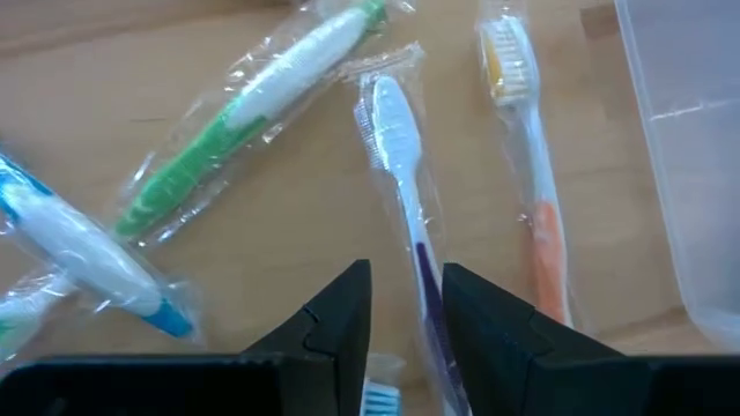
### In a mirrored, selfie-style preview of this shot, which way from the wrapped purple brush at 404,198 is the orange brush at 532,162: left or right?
Left

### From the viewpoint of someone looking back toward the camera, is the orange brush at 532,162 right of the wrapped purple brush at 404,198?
No

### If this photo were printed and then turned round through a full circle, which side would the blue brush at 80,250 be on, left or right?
Left

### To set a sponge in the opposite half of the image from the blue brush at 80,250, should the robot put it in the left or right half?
Right

